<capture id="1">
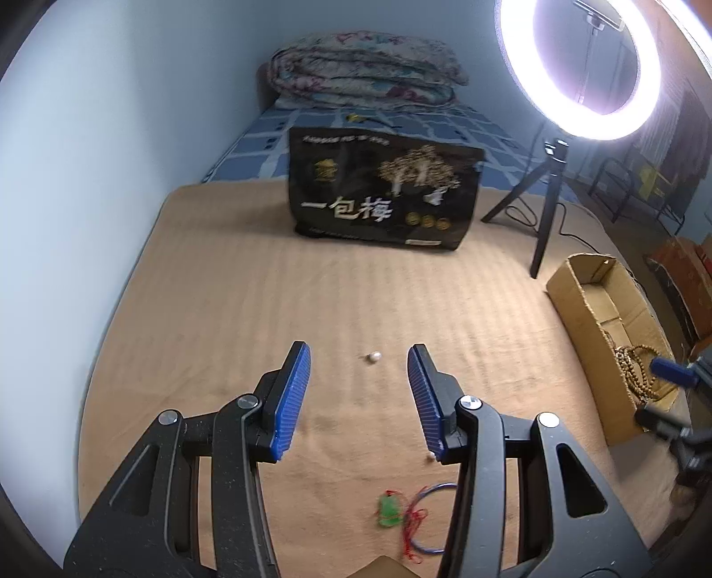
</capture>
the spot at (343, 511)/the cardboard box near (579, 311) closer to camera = the spot at (343, 511)
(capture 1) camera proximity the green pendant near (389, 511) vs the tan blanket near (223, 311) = the green pendant
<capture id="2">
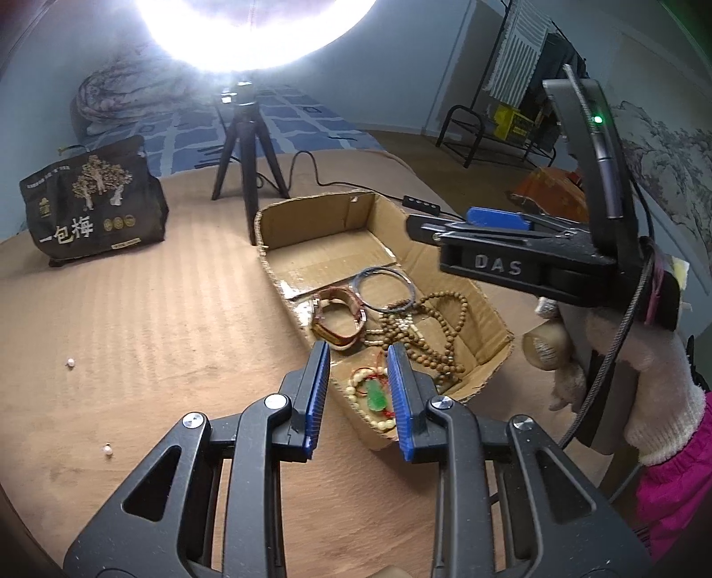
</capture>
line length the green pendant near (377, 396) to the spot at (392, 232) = 20.5 cm
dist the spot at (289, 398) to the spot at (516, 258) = 10.1 cm
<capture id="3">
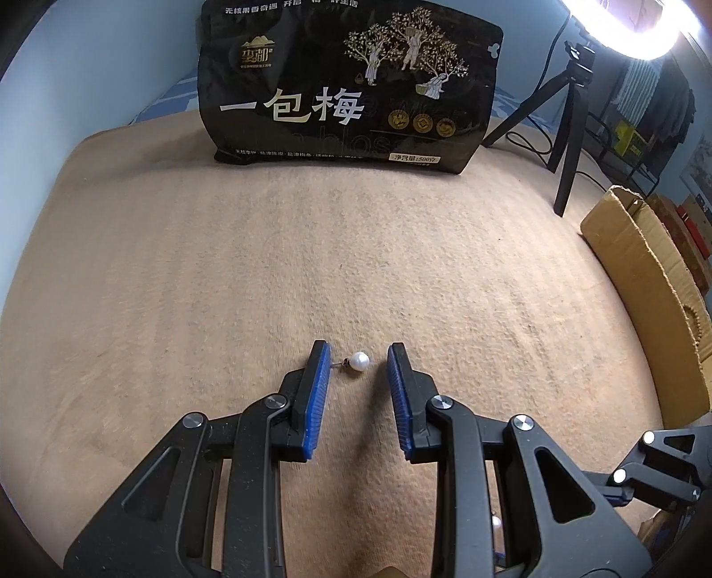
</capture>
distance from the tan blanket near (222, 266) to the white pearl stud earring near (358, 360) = 9.2 cm
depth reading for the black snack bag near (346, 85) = 16.6 cm
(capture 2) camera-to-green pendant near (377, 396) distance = 22.3 cm
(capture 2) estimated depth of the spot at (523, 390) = 26.5 cm
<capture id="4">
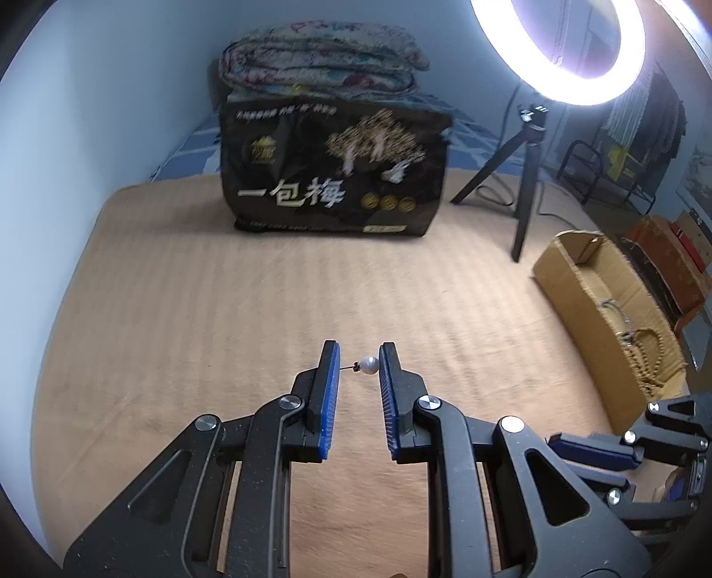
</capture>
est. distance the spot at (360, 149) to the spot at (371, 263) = 11.6 cm
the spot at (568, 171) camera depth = 166.2 cm
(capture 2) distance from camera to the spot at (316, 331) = 25.3 cm
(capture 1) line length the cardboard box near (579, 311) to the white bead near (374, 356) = 25.8 cm
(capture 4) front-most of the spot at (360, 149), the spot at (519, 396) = the spot at (519, 396)
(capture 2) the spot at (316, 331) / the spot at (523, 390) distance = 25.3 cm
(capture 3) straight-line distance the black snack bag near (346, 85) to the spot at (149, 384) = 22.8 cm
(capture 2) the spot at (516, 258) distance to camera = 9.9 cm
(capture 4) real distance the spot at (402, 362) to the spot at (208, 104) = 97.1 cm
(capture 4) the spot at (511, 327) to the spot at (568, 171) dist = 236.1 cm
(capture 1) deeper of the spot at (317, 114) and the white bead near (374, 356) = the spot at (317, 114)
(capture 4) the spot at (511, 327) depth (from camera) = 24.3 cm
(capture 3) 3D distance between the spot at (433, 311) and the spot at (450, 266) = 3.6 cm
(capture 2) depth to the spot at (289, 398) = 8.1 cm
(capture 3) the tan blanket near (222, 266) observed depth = 14.3 cm
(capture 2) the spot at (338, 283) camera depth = 30.6 cm
